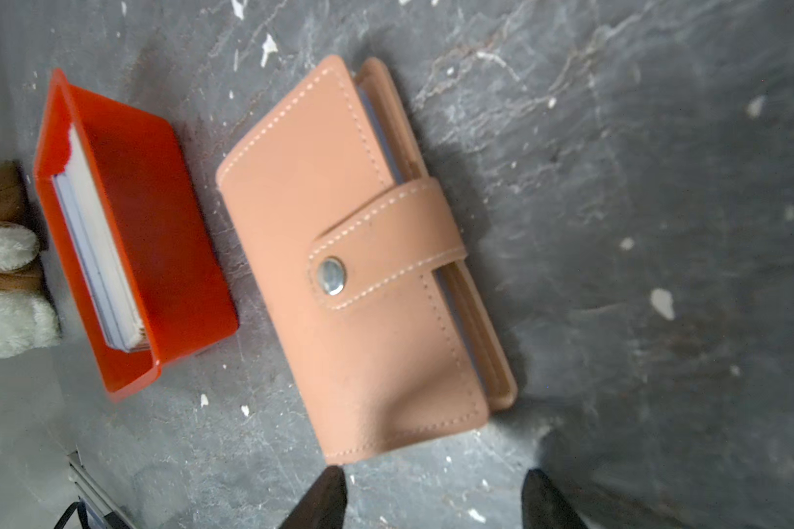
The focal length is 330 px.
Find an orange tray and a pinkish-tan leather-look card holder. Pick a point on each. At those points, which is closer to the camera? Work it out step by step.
Orange tray: pixel (129, 139), depth ≈ 15.2 cm
Pinkish-tan leather-look card holder: pixel (348, 231), depth ≈ 9.1 cm
Compare the depths: 9.1 < 15.2
Closer: pinkish-tan leather-look card holder
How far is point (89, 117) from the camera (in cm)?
14.0
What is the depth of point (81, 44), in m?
0.221
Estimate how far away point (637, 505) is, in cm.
8.5
